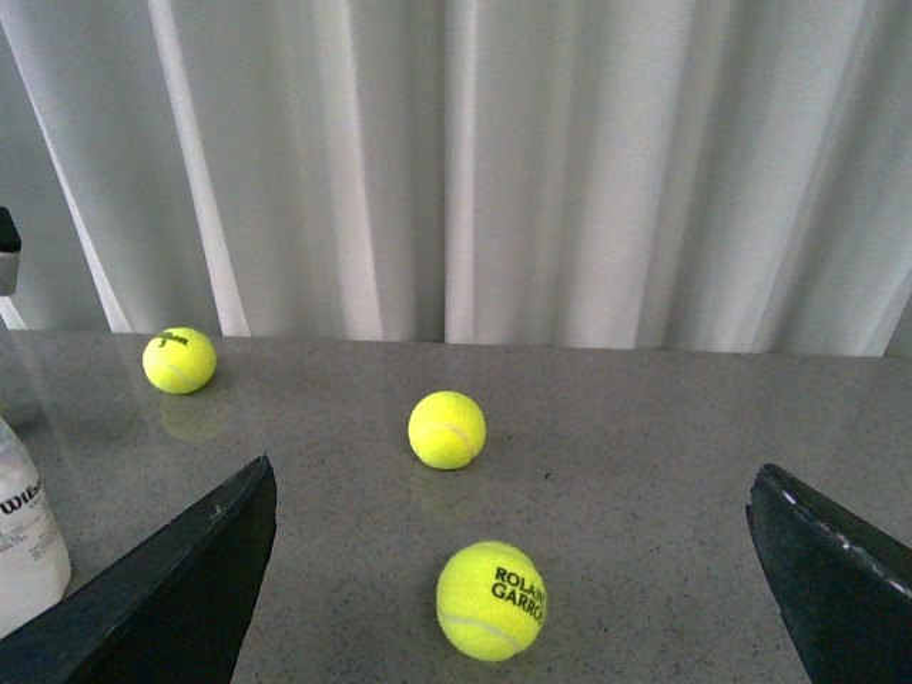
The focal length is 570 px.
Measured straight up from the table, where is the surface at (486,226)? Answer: 154 mm
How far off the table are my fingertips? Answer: 277 mm
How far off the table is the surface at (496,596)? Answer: 57 mm
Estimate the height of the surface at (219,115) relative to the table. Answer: 264 mm
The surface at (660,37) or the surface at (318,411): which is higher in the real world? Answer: The surface at (660,37)
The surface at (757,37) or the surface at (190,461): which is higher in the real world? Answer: The surface at (757,37)
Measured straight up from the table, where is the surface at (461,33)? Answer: 339 mm
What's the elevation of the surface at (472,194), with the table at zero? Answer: 191 mm
